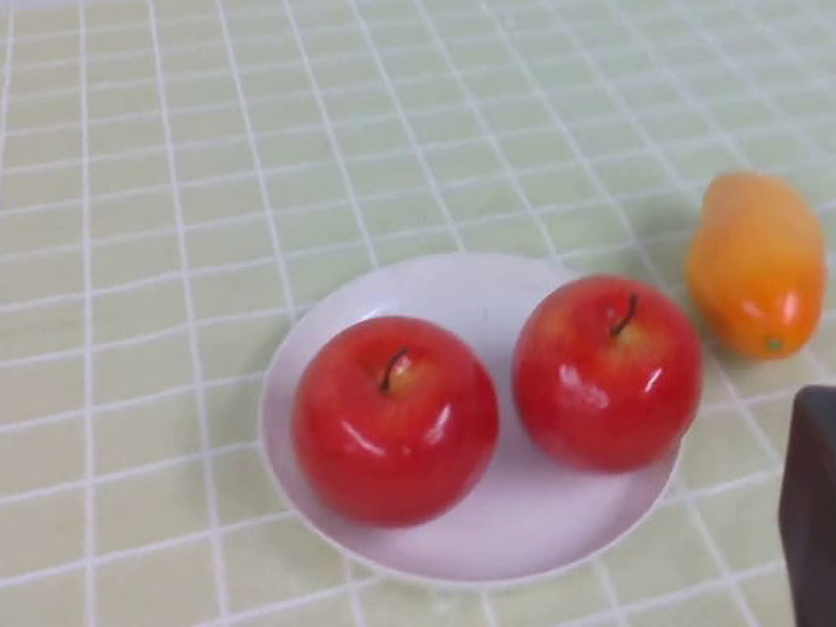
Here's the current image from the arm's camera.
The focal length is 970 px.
How wide is the apple near (396, 401), so I know how far to open the claw? about 7.8 cm
Distance from the apple near (396, 401) to the white plate near (534, 518)? about 8.8 cm
